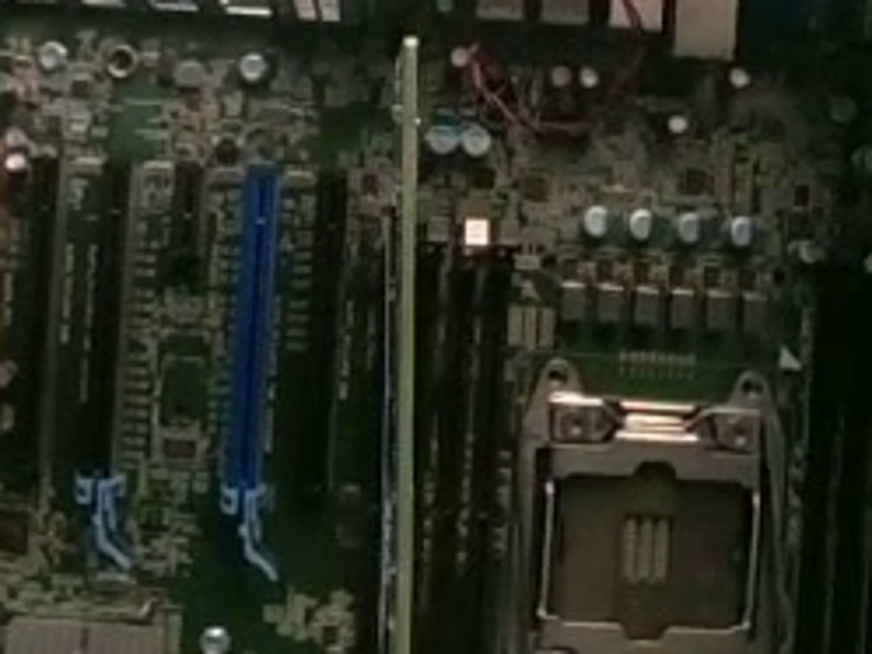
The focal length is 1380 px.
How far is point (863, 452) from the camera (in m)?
0.394
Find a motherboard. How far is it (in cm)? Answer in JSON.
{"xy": [306, 365], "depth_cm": 39.6}
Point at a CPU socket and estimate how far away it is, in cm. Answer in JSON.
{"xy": [646, 606], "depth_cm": 39.1}
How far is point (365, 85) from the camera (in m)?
0.400
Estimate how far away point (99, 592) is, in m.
0.395
